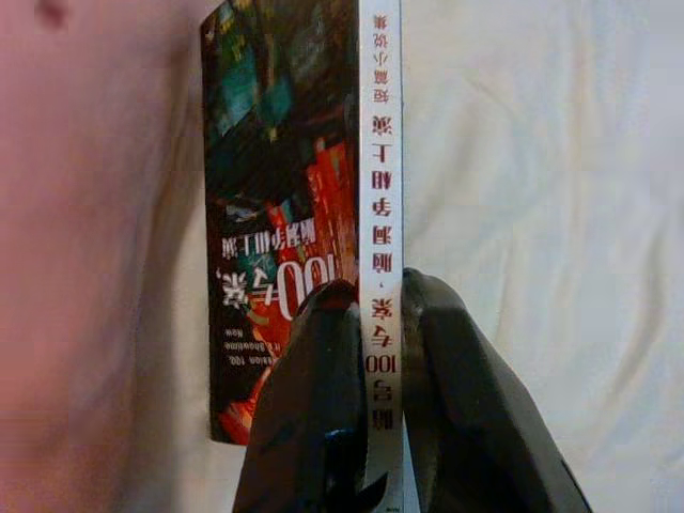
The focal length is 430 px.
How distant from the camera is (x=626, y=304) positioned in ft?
0.65

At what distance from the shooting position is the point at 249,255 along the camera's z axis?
0.16 m

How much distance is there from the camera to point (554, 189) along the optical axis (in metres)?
0.22

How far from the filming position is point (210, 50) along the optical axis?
0.18 metres

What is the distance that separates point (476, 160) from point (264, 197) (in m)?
0.13

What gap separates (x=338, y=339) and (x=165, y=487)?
16.0 cm

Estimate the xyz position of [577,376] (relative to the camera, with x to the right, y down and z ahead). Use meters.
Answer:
(0.101, 0.052, 0.185)

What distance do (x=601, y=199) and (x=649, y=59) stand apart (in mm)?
108

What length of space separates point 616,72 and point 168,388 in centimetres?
29.8

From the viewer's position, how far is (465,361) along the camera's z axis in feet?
0.21

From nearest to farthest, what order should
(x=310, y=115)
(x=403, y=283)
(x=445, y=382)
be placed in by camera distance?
(x=445, y=382) < (x=403, y=283) < (x=310, y=115)

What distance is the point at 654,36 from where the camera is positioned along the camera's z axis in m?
0.27

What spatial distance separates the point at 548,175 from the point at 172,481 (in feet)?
0.76

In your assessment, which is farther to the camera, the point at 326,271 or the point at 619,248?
the point at 619,248

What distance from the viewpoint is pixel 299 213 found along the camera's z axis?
0.464 ft

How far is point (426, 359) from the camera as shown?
0.07 m

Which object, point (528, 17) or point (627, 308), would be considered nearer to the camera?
point (627, 308)

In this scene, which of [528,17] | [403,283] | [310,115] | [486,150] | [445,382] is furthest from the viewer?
[528,17]

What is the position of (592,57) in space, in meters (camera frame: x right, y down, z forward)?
(0.152, -0.119, 0.263)

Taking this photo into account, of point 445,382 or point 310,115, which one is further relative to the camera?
point 310,115

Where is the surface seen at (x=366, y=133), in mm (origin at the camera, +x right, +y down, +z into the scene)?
(5, -25, 89)

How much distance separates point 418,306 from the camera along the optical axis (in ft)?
0.25

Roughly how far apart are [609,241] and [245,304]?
0.570ft
